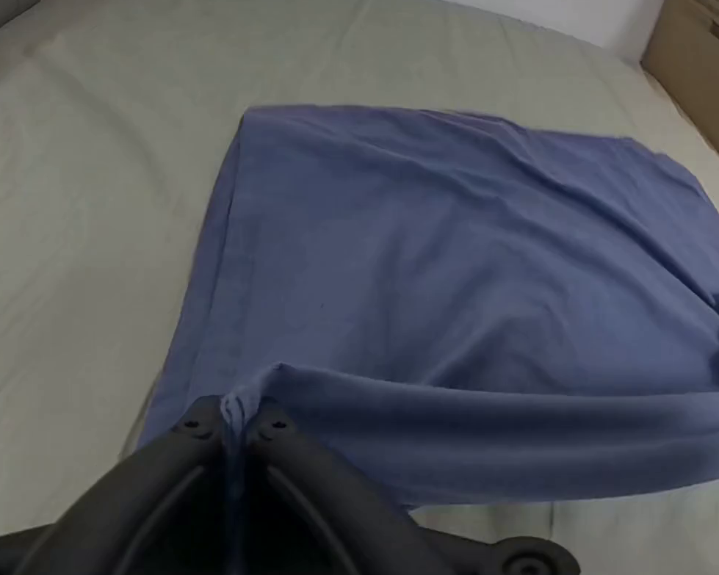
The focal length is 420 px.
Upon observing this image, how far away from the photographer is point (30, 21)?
44.3cm

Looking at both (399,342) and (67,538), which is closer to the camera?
(67,538)

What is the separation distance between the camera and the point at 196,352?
0.22 m

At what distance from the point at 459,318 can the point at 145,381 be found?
182 mm

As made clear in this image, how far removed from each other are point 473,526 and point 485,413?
0.10 metres

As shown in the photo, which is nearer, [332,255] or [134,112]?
[332,255]

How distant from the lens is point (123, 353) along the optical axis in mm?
210

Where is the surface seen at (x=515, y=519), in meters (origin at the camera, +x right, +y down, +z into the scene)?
(0.095, 0.131, 0.212)

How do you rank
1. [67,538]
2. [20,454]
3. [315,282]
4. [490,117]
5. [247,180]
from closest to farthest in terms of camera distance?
[67,538]
[20,454]
[315,282]
[247,180]
[490,117]

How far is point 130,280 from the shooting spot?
0.774 ft

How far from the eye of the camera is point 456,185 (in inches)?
12.52

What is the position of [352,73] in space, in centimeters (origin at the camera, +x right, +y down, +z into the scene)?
(0.2, -24.7, 44.8)

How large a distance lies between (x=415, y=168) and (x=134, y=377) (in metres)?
0.25

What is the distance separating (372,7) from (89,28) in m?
0.48

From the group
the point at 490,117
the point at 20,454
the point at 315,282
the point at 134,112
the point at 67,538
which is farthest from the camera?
the point at 490,117

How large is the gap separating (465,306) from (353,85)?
30.1cm

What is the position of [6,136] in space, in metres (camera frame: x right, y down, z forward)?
(-0.334, -0.140, 0.279)

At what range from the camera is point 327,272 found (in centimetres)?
26.0

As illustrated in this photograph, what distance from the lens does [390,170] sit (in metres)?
0.32

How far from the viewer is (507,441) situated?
0.497 ft

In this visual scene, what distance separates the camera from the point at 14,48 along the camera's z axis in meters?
0.38

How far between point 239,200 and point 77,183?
5.38 inches

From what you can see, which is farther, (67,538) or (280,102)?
(280,102)
